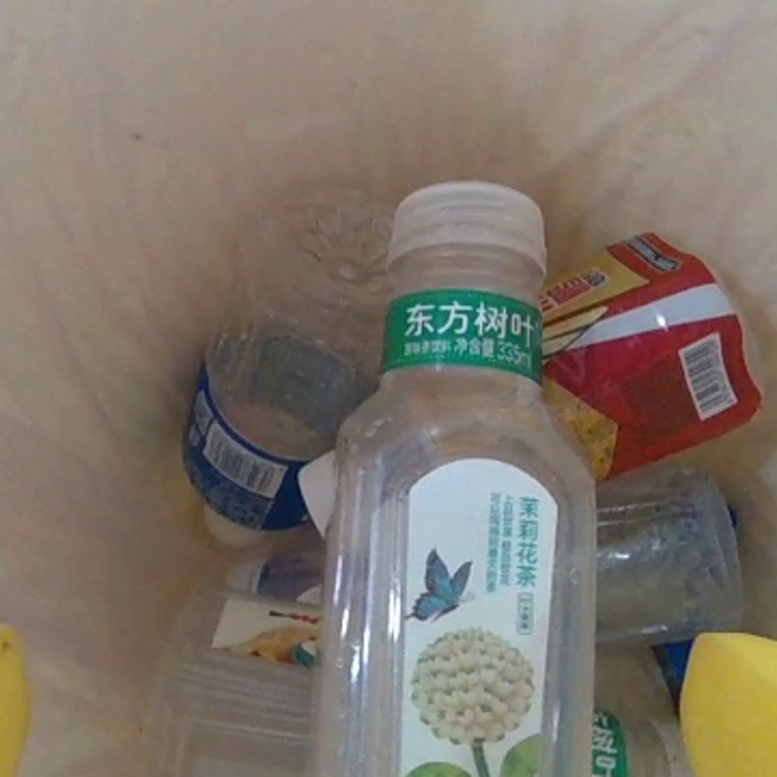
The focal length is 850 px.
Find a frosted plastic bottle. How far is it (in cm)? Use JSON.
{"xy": [459, 625], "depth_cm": 13.1}
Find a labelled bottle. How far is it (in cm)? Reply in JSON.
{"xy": [291, 362], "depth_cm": 28.9}
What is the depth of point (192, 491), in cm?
32.4
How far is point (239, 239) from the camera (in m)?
0.262
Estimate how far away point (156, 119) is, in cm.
20.2
